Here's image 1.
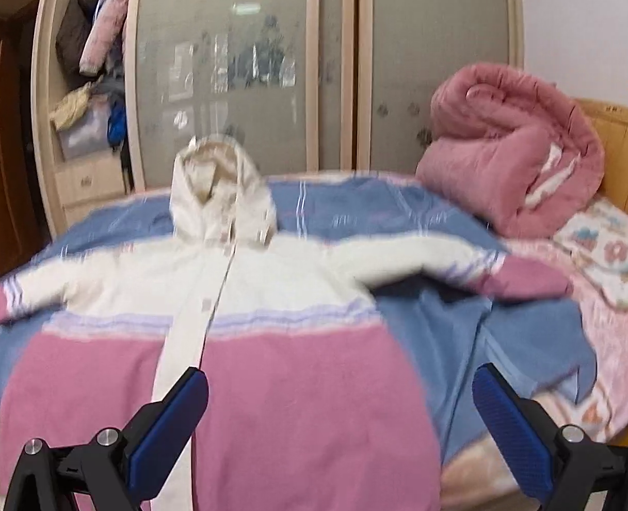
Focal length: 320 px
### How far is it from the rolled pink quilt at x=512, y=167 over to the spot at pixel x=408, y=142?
They're about 67.3 cm apart.

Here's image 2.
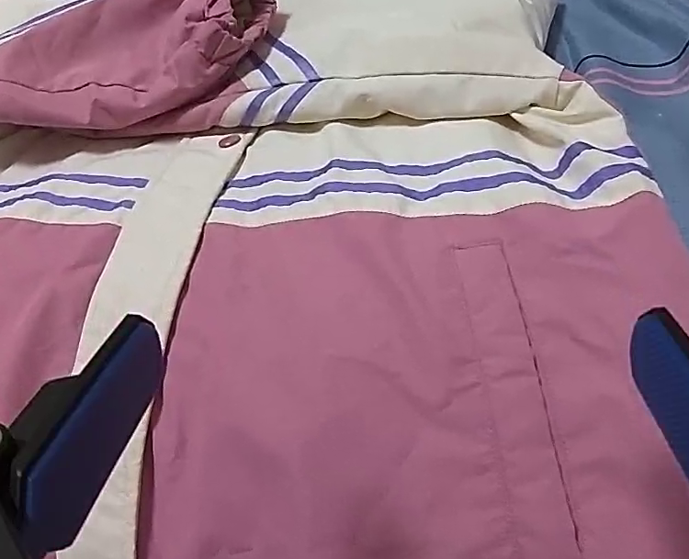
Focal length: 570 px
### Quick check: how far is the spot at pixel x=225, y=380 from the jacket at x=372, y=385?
Around 6.4 cm.

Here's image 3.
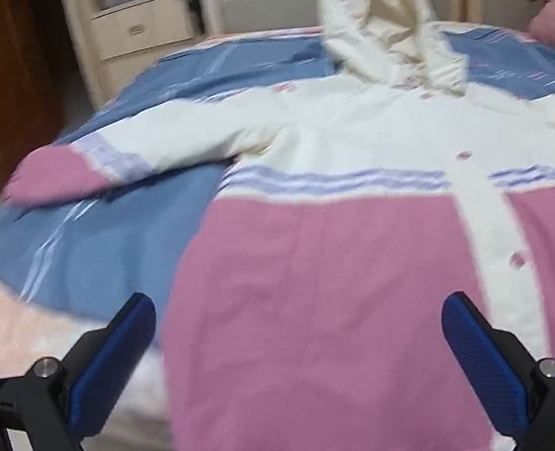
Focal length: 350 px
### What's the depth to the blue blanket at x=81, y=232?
The blue blanket at x=81, y=232 sits about 36.0 cm away.

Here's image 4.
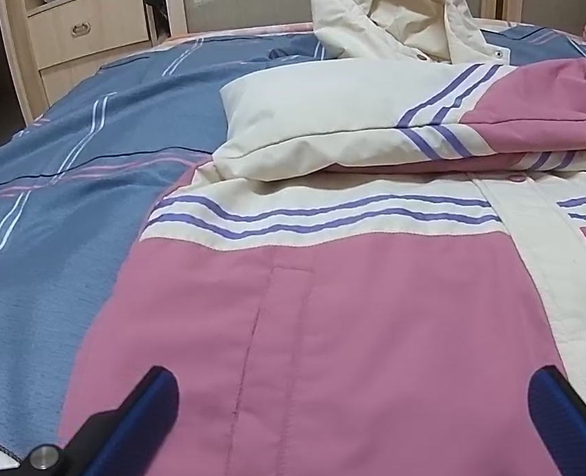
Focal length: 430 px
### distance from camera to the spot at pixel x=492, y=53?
It's 47.8 cm away.

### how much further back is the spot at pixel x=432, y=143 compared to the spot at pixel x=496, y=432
Estimated 14.0 cm.

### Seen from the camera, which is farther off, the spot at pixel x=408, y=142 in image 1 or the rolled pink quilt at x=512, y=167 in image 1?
The farther one is the spot at pixel x=408, y=142 in image 1.

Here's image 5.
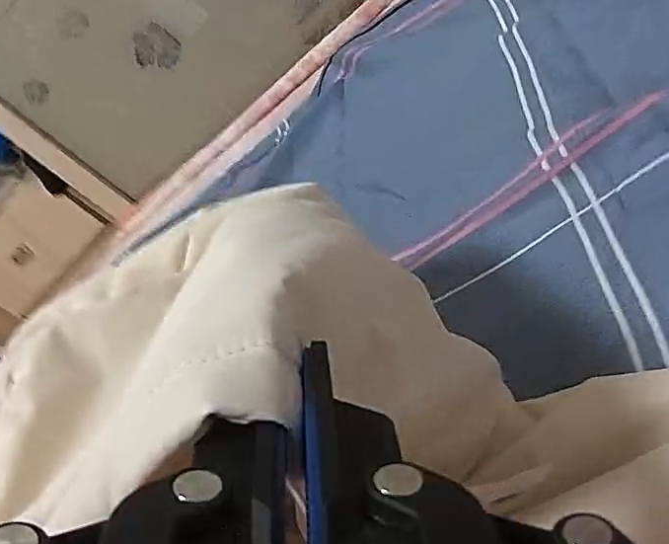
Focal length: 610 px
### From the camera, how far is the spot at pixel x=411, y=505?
Roughly 7.7 cm from the viewpoint.

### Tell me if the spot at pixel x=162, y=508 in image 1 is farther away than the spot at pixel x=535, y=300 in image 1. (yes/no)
No.

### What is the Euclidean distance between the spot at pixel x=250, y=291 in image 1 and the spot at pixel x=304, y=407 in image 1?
Best guess: 22.9 cm.

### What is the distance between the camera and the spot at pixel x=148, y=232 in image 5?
87.1 cm.

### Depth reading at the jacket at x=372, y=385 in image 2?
The depth is 21.9 cm.

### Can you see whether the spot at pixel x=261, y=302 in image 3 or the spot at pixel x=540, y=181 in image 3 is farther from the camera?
The spot at pixel x=540, y=181 in image 3 is the farther one.

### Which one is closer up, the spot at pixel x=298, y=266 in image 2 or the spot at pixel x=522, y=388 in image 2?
Pretty sure it's the spot at pixel x=522, y=388 in image 2.

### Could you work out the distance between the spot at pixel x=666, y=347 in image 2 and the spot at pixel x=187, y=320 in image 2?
It's about 21.3 cm.

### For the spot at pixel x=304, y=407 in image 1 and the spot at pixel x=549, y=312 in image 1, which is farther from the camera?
The spot at pixel x=549, y=312 in image 1.

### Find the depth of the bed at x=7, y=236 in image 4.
It's about 33.1 cm away.

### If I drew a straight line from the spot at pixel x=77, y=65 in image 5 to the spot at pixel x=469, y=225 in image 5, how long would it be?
76.2 cm

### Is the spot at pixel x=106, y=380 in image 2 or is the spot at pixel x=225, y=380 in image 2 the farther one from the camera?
Probably the spot at pixel x=225, y=380 in image 2.

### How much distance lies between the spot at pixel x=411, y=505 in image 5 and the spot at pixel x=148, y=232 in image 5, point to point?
Close to 84.8 cm.

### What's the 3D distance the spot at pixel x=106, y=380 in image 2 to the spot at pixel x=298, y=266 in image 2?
16.7 cm

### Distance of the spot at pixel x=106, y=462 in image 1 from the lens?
Maybe 5.3 cm.

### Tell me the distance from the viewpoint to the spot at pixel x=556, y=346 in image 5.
The spot at pixel x=556, y=346 in image 5 sits about 27.4 cm away.

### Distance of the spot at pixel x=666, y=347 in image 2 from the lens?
I'd estimate 9.7 cm.

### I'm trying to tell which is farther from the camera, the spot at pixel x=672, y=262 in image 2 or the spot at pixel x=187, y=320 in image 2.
The farther one is the spot at pixel x=187, y=320 in image 2.

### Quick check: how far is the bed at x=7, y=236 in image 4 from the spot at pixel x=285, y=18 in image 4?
About 101.5 cm, straight-line.

